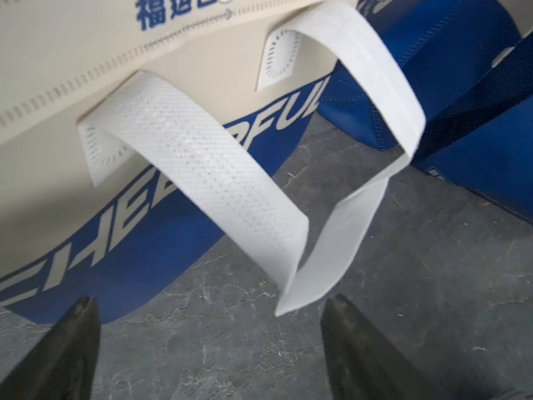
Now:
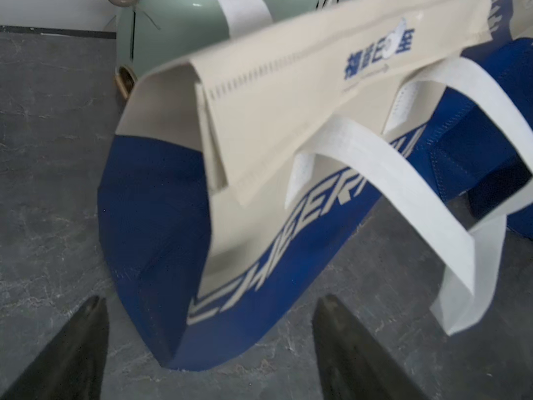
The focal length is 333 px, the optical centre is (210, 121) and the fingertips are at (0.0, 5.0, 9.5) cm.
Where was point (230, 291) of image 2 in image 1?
[36, 274]
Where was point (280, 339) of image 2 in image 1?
[195, 288]
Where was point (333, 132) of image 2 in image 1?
[129, 97]
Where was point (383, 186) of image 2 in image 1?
[172, 167]
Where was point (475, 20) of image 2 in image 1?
out of view
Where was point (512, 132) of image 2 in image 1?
[384, 94]
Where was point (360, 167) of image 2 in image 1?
[141, 144]
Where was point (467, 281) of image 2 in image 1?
[287, 261]
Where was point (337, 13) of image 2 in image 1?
out of view
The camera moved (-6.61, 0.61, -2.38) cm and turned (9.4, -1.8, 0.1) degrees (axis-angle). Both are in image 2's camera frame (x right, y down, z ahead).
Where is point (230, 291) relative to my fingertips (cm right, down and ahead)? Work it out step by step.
Match in image 1: (36, 274)
Lens distortion: small
With the camera's turn undone = (36, 274) rotated by (-9.4, 1.8, -0.1) degrees = (34, 343)
Parallax in x = 34 − 230 = -196 px
Pixels from centre = 34 − 210 = -176 px
Depth = (focal length × move right − pixels from centre × move ahead) / parallax = (333 × (-6.61) − (-176) × (-2.38)) / (-196) = (-2201.13 − 418.88) / (-196) = -2620.01 / (-196) = 13.4 cm
Right of the camera ≈ 0.8 cm
Down from the camera ≈ 6.4 cm
From the fingertips = (right, down, depth) − fingertips = (0.8, 6.4, 13.4) − (0.0, 5.0, 9.5) = (0.8, 1.4, 3.9) cm
Would the fingertips close on that exact spot? no
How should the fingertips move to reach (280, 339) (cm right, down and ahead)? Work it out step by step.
Match in image 1: (195, 288)
Lens distortion: small
With the camera's turn undone = (195, 288) rotated by (-9.4, 1.8, -0.1) degrees = (205, 363)
Parallax in x = 205 − 280 = -75 px
Pixels from centre = 205 − 210 = -5 px
Depth = (focal length × move right − pixels from centre × move ahead) / parallax = (333 × (-6.61) − (-5) × (-2.38)) / (-75) = (-2201.13 − 11.9) / (-75) = -2213.03 / (-75) = 29.5 cm
Right of the camera ≈ 6.2 cm
Down from the camera ≈ 18.1 cm
From the fingertips = (right, down, depth) − fingertips = (6.2, 18.1, 29.5) − (0.0, 5.0, 9.5) = (6.2, 13.1, 20.0) cm
Would the fingertips close on that exact spot? no
